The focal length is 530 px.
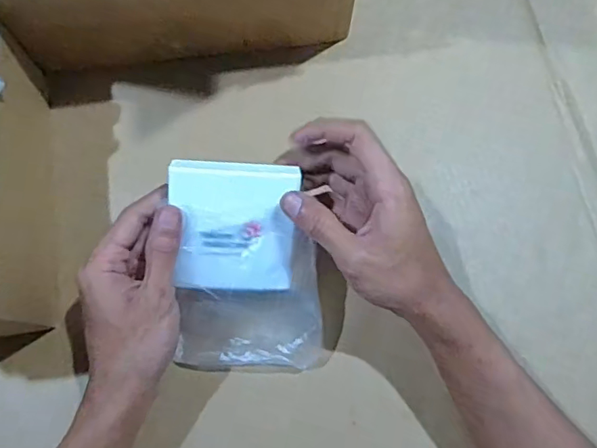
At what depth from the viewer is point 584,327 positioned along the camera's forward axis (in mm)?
417

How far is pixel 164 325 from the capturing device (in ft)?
1.11

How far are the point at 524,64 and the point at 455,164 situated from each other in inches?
4.55

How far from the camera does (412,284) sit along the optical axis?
0.33 metres

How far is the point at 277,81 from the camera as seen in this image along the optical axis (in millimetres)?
458

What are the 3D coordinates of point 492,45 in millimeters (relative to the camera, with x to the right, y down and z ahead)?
(172, -159, 470)

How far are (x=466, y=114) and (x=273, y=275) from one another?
226mm

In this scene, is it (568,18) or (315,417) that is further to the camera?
(568,18)

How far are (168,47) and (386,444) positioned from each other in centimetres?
35.6

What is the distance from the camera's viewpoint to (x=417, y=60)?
463 mm

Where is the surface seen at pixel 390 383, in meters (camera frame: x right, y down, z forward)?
(0.068, 0.119, 0.395)

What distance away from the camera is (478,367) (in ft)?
1.10

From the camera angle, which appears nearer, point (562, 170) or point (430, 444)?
point (430, 444)

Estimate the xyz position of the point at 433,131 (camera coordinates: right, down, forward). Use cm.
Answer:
(11.4, -7.8, 44.8)

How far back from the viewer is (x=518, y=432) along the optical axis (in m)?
0.33

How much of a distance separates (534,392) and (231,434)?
21.1 cm

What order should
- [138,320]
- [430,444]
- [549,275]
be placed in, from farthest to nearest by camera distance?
[549,275] → [430,444] → [138,320]

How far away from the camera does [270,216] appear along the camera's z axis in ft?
1.16

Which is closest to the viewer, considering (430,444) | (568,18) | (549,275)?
(430,444)

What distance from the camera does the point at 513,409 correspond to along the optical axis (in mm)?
328

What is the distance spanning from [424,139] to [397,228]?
5.82 inches

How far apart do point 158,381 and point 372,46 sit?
1.059ft

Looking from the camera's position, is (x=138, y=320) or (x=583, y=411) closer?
(x=138, y=320)
